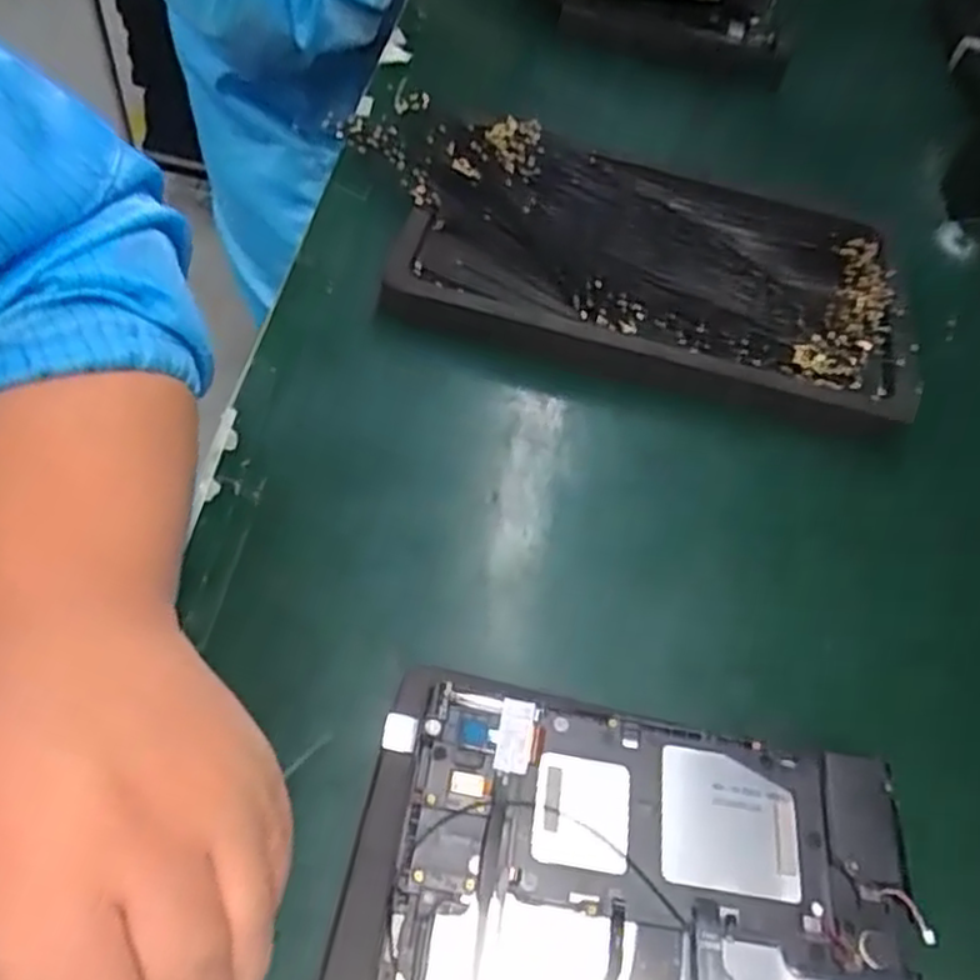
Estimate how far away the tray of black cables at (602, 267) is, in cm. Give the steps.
Endpoints: (350, 143), (900, 286)
Physical span ≈ 28.0 cm
Apparent span = √((900 − 350)² + (286 − 143)²) = 568 px
Focal length ≈ 880 px
Distance from the camera = focal length × physical span ÷ apparent span = 880 × 28.0 ÷ 568 = 43.4 cm
